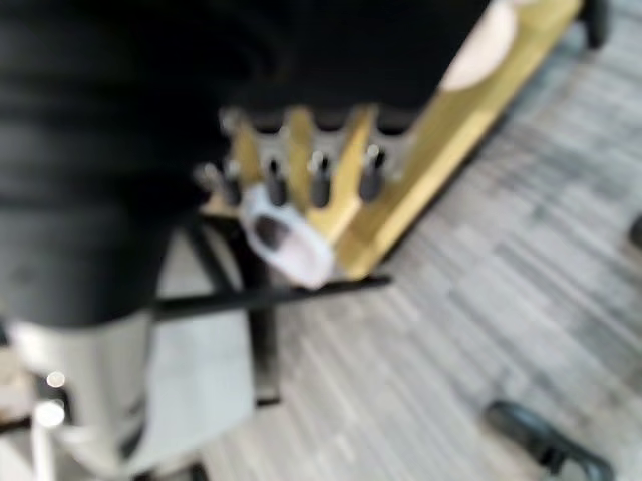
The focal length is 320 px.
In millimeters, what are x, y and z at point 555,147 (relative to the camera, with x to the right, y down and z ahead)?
(459, -199, 583)

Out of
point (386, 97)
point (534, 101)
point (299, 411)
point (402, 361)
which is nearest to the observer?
point (386, 97)

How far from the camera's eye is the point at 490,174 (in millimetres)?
653

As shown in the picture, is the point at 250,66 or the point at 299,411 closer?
the point at 250,66

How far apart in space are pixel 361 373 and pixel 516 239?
50.2 centimetres

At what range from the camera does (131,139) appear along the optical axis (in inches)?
2.41

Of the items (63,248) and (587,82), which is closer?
(63,248)

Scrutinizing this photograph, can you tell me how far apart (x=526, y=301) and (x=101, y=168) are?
0.702 metres

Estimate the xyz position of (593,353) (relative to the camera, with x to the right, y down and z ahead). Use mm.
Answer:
(479, 162, 526)

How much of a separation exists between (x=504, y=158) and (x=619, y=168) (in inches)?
6.97

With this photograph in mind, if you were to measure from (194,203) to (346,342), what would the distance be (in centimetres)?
87.0

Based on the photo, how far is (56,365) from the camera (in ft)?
0.315

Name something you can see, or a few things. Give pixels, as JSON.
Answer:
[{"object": "single slipper", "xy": [286, 242]}]

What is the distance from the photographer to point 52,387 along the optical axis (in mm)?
104

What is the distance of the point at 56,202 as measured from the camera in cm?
6.6

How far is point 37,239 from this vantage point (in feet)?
0.231

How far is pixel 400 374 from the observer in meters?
0.774

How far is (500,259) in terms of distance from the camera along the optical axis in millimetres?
627
